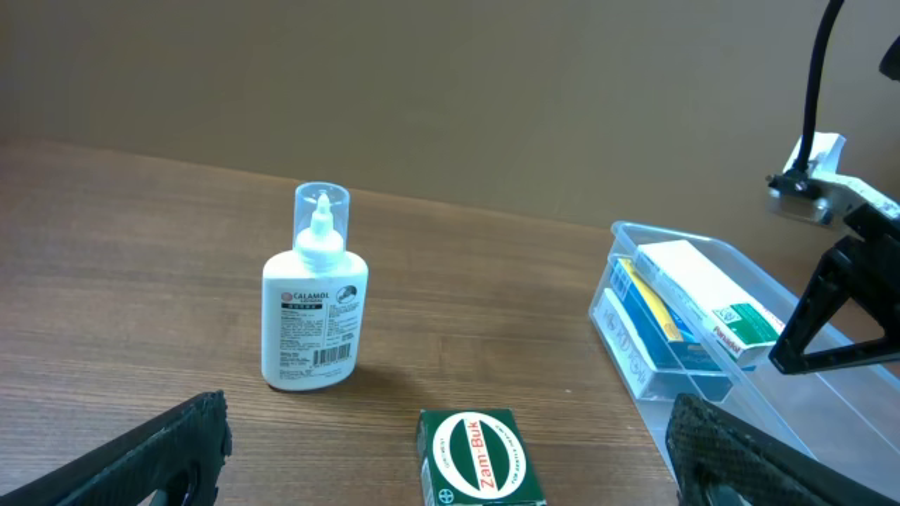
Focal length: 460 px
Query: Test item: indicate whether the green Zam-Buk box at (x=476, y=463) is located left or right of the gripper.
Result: Pretty sure it's right.
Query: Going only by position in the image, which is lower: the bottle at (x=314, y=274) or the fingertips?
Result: The fingertips are lower in the image.
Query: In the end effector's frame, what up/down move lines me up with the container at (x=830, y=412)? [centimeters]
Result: The gripper should go 18.1 centimeters down.
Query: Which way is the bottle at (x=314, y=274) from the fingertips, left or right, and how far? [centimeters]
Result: Estimate: 7.8 centimeters left.
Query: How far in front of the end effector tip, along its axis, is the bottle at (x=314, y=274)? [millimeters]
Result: 160 millimeters.
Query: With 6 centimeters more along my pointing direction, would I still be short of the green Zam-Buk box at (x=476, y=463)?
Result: Yes
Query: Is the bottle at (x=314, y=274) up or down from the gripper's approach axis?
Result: Move the gripper down.
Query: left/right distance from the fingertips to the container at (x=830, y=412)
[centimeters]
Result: Should be 28.2 centimeters right.
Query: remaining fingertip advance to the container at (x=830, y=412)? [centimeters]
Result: 17.9 centimeters from the fingertips.
